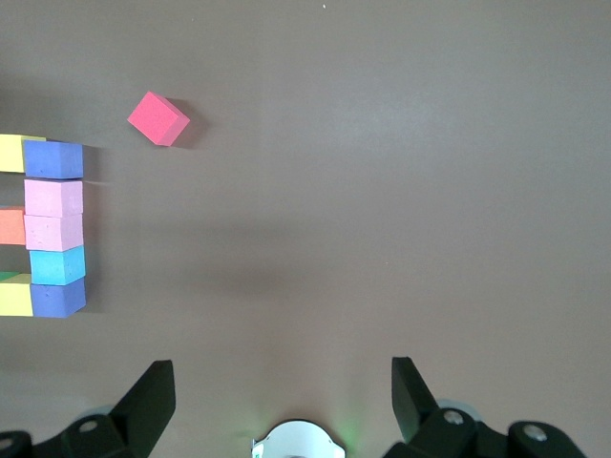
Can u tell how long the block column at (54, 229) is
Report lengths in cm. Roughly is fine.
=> Looks like 30 cm.
